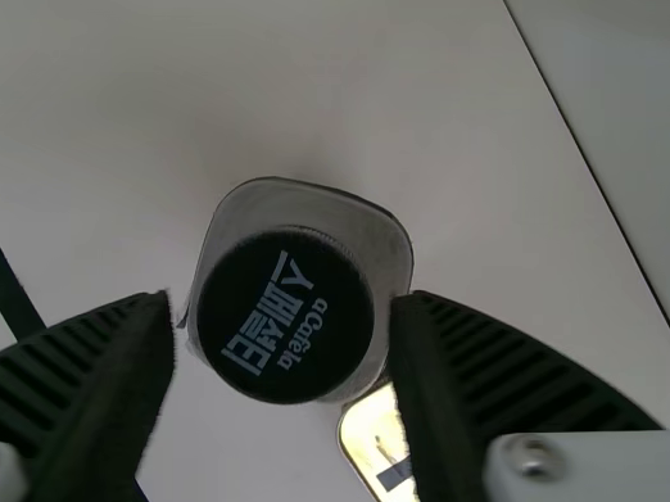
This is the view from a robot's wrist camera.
The round black cap width, in m? A rough figure will do. Leave out the unit.
0.04
